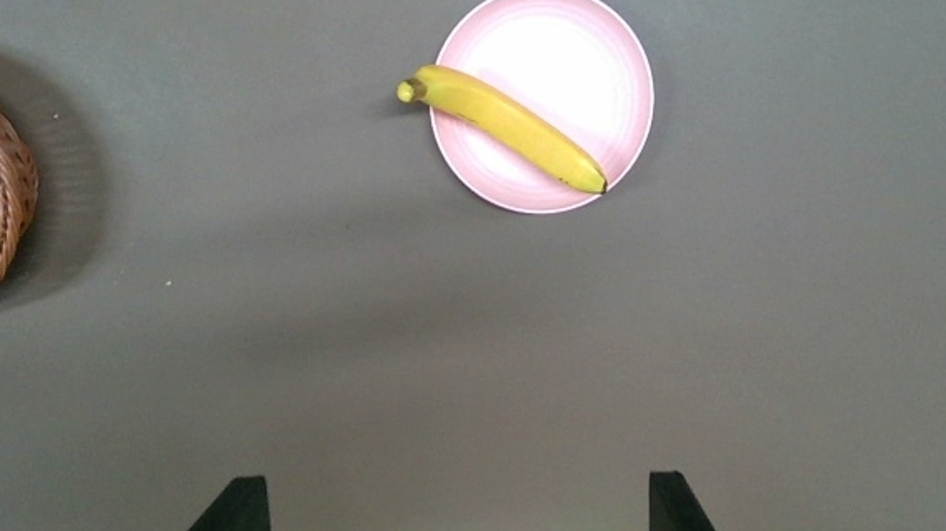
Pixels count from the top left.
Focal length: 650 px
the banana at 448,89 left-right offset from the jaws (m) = 0.029 left
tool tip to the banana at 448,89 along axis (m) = 0.381
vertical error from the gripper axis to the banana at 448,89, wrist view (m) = 0.147 up
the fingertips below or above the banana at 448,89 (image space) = below
